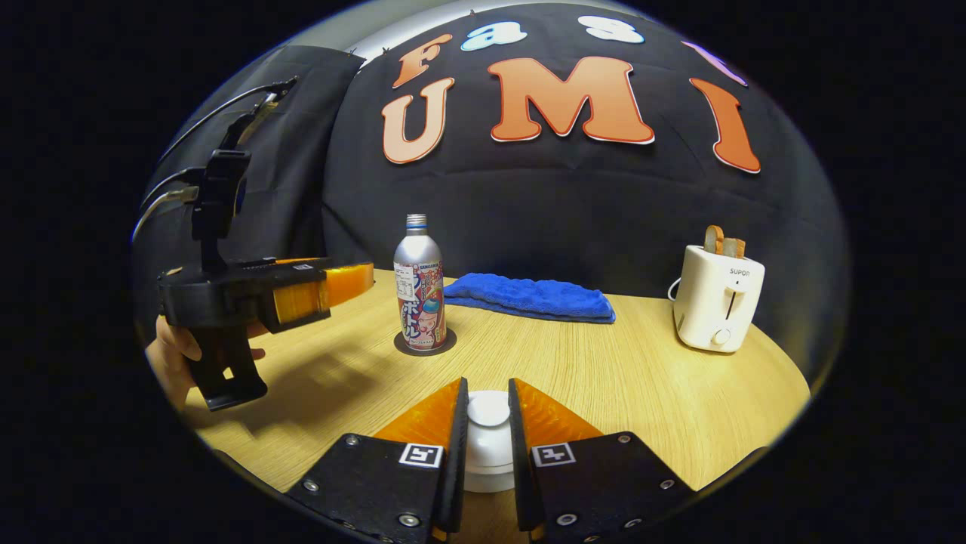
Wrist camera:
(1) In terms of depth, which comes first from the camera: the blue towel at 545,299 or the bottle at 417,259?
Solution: The bottle.
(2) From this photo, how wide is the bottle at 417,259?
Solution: 5.8 cm.
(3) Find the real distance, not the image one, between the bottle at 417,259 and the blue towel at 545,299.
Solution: 27.3 cm.
